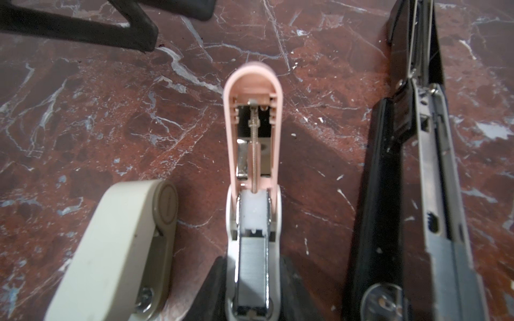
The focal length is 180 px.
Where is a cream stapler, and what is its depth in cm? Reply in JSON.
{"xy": [115, 283], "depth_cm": 6.7}
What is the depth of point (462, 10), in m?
0.195
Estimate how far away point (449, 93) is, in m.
0.147
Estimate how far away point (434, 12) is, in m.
0.150
